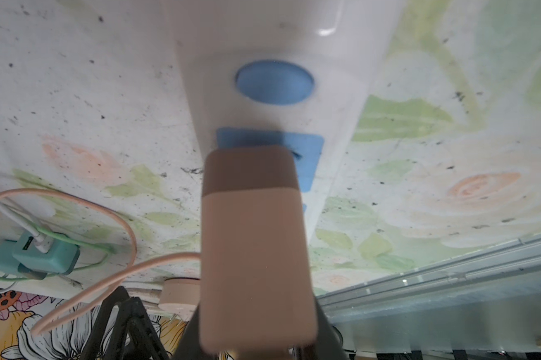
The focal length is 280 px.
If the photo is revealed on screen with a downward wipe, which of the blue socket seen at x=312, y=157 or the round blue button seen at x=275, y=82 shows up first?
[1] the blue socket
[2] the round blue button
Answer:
2
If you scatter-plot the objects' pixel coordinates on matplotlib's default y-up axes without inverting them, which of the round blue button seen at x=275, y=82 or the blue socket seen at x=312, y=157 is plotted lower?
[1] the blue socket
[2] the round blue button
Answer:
2
